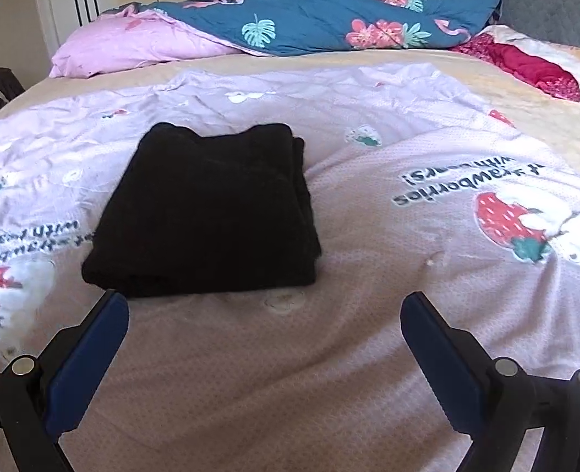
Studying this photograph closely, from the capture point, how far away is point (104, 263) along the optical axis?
0.246 metres

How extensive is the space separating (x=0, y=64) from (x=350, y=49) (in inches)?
109.89

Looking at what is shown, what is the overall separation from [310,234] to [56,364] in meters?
0.205

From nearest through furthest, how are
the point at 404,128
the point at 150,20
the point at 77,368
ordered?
the point at 77,368
the point at 404,128
the point at 150,20

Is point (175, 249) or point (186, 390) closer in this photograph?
point (186, 390)

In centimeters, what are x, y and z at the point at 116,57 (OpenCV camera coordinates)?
(-63.6, -65.2, 99.9)

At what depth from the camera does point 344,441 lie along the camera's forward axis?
0.549 ft

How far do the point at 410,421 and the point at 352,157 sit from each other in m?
0.321

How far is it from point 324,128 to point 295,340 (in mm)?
358

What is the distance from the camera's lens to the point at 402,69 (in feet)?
2.245

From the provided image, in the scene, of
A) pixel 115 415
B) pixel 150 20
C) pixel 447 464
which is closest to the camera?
pixel 447 464

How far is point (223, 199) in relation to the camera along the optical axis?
0.272 metres

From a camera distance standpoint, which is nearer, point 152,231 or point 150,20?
point 152,231

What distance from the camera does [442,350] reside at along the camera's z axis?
82 millimetres

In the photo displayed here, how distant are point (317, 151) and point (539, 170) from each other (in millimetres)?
316

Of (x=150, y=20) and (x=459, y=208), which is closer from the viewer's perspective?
(x=459, y=208)

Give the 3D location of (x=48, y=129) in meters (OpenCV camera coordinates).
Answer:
(-0.522, -0.220, 0.567)

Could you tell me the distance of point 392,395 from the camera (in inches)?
7.14

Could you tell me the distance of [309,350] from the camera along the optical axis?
0.213 m

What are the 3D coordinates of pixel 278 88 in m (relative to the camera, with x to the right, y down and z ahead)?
(-0.020, -0.286, 0.612)

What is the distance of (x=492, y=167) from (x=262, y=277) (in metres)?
0.337

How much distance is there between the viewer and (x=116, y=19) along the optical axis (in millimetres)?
1036

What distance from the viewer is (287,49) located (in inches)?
36.26
